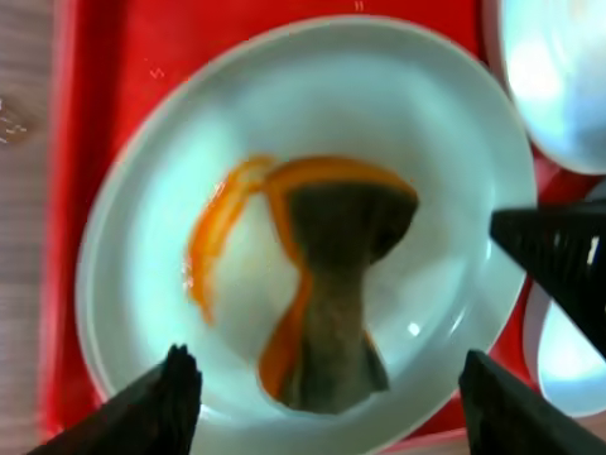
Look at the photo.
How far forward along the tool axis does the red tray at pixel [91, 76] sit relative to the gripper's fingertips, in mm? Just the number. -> 58
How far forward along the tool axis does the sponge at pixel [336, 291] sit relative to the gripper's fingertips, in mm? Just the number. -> 57
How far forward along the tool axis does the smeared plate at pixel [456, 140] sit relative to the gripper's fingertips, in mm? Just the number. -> 102
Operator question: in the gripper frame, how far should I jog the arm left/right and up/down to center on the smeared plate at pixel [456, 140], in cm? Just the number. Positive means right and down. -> 5.4, -2.9
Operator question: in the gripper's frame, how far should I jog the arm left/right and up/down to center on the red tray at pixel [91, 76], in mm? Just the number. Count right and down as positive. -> -71, -60
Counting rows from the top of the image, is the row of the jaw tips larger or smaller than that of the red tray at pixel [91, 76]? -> larger
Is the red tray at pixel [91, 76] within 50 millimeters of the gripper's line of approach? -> no
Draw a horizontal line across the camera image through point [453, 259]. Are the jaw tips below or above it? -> below
